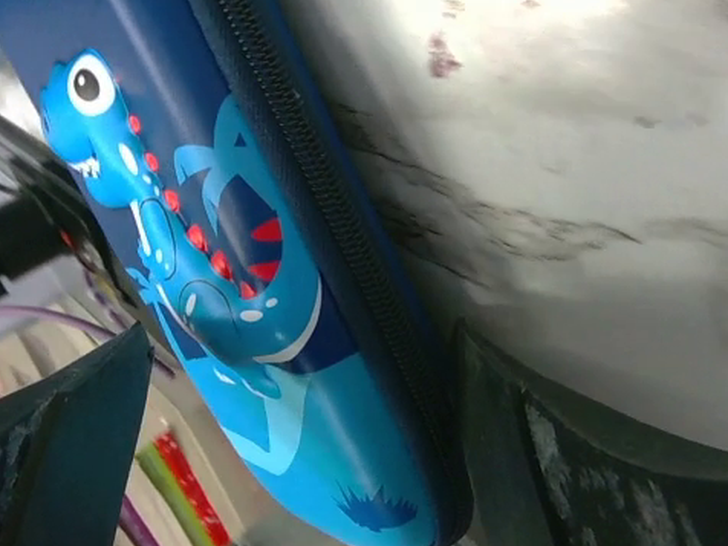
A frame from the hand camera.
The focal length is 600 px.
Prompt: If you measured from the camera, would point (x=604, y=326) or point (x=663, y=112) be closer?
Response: Point (x=663, y=112).

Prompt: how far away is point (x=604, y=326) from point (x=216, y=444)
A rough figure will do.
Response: Approx. 48 centimetres.

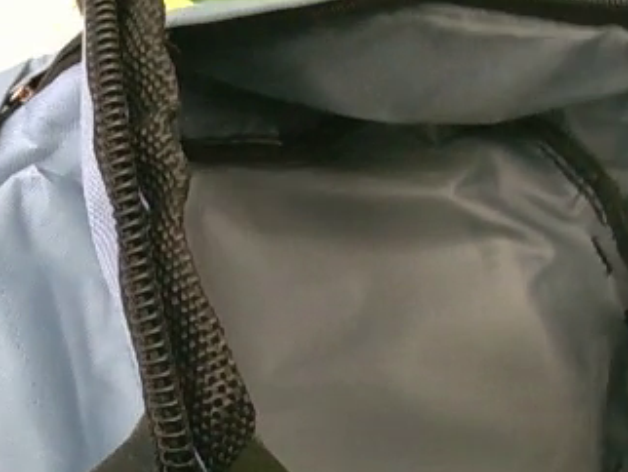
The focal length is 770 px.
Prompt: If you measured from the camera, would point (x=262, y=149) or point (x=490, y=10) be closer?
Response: Point (x=490, y=10).

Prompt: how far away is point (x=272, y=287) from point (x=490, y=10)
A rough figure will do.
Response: Approx. 15 centimetres.

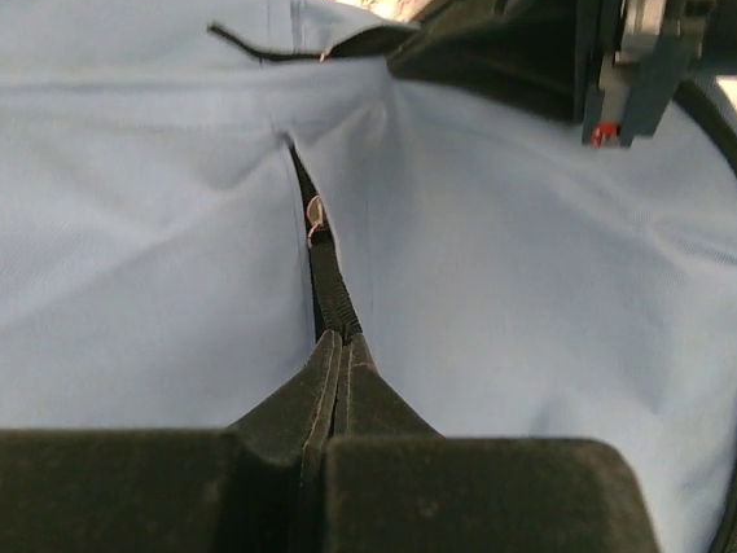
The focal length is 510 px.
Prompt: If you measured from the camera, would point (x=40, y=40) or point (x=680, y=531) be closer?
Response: Point (x=40, y=40).

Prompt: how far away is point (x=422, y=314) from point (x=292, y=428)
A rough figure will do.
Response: Approx. 15 centimetres.

